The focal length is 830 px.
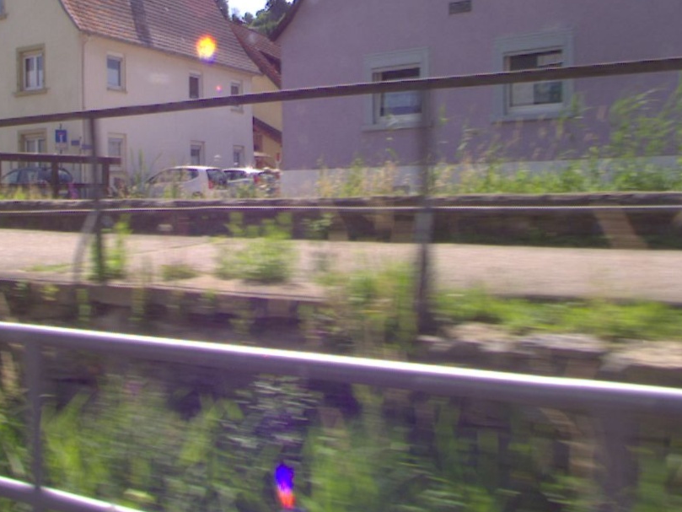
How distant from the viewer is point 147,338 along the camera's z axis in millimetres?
4312

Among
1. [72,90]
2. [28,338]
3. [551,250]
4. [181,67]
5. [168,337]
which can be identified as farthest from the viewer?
[181,67]

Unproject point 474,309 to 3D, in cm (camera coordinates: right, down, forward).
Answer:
(59, 23, 386)

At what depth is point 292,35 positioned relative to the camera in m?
19.0

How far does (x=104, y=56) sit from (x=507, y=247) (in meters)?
23.8

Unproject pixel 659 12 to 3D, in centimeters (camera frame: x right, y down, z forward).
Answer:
(552, -413, 1518)

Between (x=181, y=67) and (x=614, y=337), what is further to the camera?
(x=181, y=67)

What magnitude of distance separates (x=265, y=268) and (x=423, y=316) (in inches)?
42.0

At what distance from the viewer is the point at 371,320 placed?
12.4ft

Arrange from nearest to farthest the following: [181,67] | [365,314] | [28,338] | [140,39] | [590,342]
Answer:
[590,342] → [365,314] → [28,338] → [140,39] → [181,67]

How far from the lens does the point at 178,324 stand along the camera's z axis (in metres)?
4.25

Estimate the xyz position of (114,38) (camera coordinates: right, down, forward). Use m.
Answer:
(-7.73, -7.12, 27.18)

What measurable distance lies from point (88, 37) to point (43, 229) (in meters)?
19.5

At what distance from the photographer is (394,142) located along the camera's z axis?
1786 centimetres

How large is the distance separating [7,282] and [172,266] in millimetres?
1043

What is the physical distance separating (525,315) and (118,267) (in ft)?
7.64

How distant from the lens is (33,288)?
465 cm

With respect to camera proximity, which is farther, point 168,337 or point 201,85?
point 201,85

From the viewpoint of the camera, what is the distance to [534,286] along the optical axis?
13.9 ft

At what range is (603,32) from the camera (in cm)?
1564

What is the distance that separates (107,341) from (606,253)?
138 inches

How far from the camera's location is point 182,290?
415 centimetres

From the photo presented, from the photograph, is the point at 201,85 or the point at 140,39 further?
the point at 201,85
